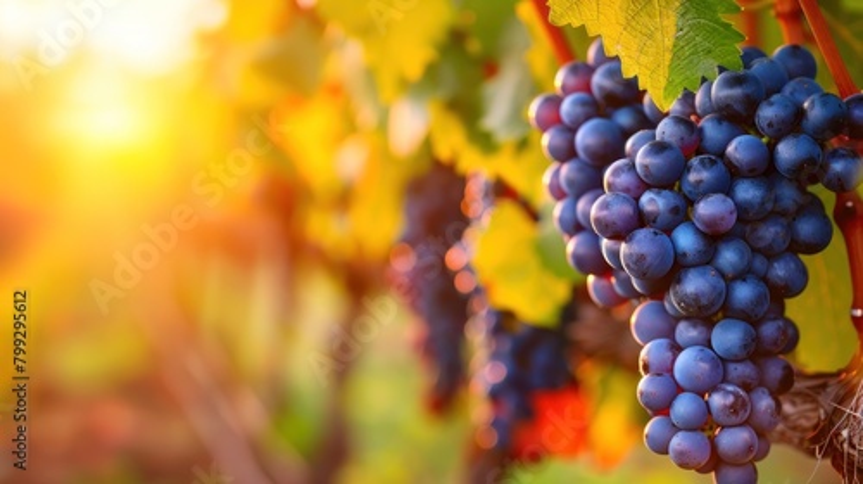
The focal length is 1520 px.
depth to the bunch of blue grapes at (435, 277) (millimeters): 949
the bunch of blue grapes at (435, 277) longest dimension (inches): 5.9
